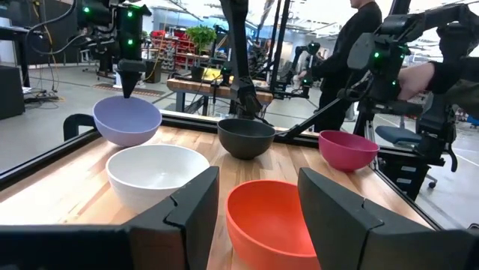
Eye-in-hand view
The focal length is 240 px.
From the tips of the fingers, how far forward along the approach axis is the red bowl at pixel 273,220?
8.4in

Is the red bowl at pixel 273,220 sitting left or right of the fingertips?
right

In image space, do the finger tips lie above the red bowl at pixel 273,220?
yes

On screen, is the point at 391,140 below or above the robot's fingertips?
above

